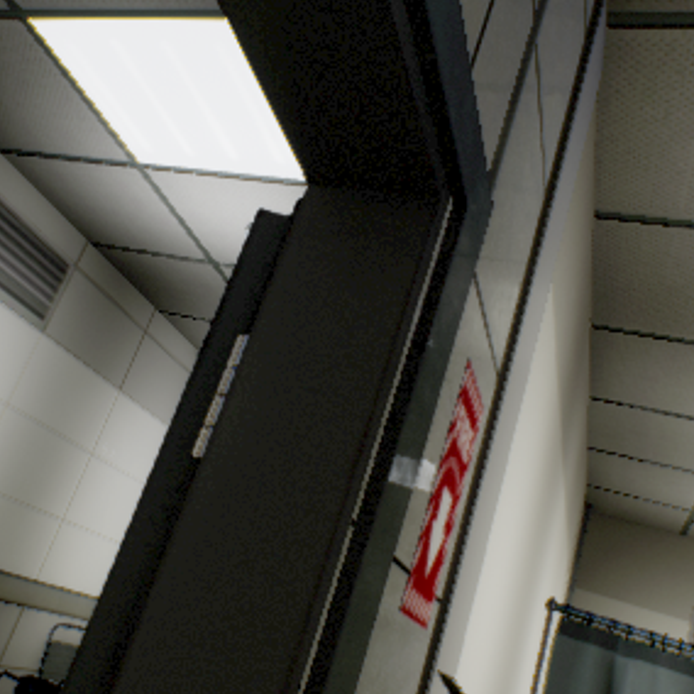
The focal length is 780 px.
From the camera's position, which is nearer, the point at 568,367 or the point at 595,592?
the point at 568,367

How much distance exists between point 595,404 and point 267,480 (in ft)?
14.2

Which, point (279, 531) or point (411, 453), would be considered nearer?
point (279, 531)

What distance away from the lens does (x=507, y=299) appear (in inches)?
66.2

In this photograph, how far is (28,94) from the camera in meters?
3.55

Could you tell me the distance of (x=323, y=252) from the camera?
1.08 m

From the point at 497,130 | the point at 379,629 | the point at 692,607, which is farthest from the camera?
the point at 692,607

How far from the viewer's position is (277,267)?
1.09 m

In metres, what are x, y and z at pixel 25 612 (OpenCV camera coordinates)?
(-2.20, 1.80, 5.26)

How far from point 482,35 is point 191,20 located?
6.44ft

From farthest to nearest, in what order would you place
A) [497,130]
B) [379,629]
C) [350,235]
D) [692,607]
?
[692,607]
[497,130]
[379,629]
[350,235]

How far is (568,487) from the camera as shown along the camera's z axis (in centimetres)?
465

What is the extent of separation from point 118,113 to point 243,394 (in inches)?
113

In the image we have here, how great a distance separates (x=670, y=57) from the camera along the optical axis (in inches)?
90.9

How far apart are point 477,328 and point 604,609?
251 inches

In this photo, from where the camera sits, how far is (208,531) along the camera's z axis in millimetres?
953

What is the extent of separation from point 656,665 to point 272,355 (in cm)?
261

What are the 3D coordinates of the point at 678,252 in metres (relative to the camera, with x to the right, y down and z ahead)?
(1.30, -0.38, 3.21)

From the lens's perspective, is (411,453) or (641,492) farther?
(641,492)

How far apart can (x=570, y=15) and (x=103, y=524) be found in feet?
17.0

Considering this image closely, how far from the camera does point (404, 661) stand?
138 centimetres

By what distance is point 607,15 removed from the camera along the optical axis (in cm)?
225

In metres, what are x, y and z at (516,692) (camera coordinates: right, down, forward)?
(0.77, 1.59, 3.79)
